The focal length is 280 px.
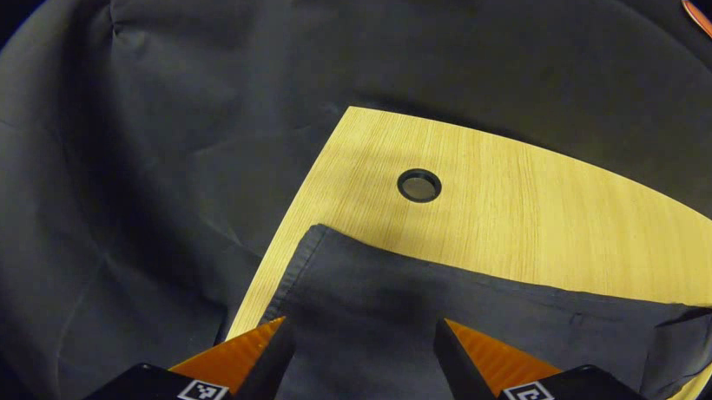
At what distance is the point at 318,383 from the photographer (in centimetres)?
19.2

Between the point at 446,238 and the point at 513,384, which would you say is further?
the point at 446,238

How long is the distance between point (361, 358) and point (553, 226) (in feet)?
0.966

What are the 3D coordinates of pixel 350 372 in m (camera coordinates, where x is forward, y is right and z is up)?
(0.199, -0.006, -0.171)

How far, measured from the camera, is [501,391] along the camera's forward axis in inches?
2.45

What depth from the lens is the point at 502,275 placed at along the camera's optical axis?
0.845ft

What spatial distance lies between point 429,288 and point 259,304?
0.168 meters

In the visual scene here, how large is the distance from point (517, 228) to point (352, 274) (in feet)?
0.675

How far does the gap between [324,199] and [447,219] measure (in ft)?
0.480

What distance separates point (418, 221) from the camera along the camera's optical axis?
30.5cm

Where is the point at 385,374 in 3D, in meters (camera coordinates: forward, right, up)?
(0.196, 0.024, -0.172)

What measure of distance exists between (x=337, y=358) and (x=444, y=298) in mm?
121

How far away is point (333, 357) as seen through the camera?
21.0 centimetres

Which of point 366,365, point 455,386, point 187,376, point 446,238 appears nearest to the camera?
point 187,376

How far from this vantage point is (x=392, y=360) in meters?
0.205

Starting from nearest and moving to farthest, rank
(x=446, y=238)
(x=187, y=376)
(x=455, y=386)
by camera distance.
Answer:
(x=187, y=376) → (x=455, y=386) → (x=446, y=238)

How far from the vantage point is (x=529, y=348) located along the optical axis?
0.199 meters

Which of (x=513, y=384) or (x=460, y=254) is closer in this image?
(x=513, y=384)

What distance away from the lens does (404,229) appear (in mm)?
298

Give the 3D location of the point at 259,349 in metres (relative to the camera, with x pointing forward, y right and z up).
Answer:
(0.101, -0.044, -0.074)

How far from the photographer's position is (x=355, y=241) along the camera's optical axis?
287 mm

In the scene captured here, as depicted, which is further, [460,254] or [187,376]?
[460,254]

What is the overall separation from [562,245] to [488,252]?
0.371 feet
